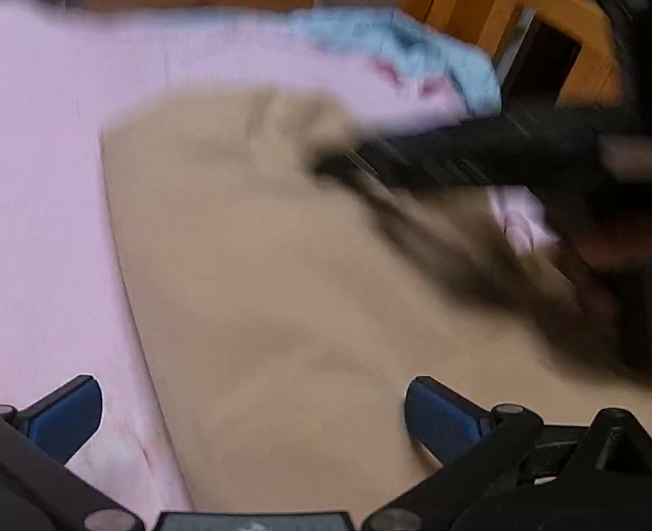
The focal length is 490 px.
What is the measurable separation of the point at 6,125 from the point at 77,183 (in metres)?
0.089

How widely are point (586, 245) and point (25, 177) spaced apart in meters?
0.320

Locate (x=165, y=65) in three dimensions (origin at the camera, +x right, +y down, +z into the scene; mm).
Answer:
(-155, -200, 438)

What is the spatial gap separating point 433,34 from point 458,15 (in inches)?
2.06

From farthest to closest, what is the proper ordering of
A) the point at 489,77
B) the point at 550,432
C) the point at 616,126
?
1. the point at 489,77
2. the point at 616,126
3. the point at 550,432

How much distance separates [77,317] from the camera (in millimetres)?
211

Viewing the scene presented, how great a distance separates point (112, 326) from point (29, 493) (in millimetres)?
165

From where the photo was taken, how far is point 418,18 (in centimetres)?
69.7

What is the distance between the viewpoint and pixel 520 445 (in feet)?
0.279

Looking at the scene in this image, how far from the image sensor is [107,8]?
51.4 cm

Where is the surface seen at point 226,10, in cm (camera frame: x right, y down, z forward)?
(-12.4, -34.4, 58.3)

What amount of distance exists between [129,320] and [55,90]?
0.801 ft

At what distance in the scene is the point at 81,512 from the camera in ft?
0.187

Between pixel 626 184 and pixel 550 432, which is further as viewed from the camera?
pixel 626 184

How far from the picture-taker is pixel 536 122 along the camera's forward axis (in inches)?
7.32

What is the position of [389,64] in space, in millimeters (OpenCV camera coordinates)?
(93, -271, 623)

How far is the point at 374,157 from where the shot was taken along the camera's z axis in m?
0.210

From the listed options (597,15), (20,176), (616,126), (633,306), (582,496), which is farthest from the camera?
(597,15)

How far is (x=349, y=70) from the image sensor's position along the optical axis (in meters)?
0.585

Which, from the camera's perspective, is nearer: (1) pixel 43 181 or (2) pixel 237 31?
(1) pixel 43 181

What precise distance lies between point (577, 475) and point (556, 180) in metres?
0.145

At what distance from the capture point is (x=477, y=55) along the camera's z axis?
2.143ft

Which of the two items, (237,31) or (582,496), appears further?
(237,31)
